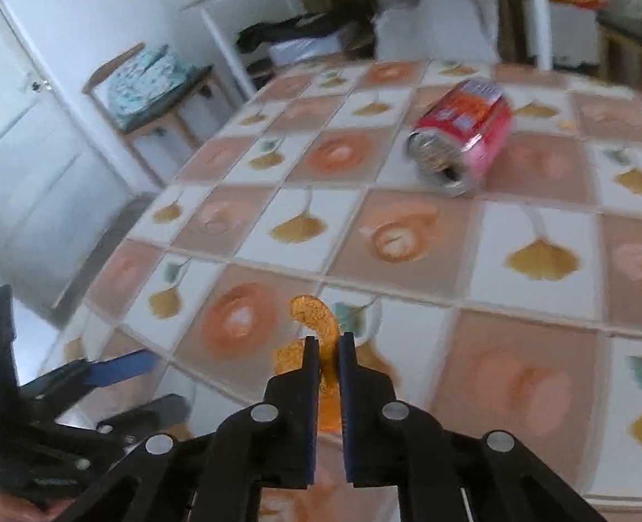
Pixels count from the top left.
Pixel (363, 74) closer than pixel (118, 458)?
No.
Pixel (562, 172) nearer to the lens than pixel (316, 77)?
Yes.
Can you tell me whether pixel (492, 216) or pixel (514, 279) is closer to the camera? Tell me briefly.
Pixel (514, 279) is nearer the lens.
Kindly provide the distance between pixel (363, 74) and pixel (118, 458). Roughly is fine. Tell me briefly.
I'd say 0.53 metres.
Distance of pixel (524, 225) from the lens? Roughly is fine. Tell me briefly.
0.21 metres, roughly.
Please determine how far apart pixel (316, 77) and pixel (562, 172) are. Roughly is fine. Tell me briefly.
Around 0.43 metres.
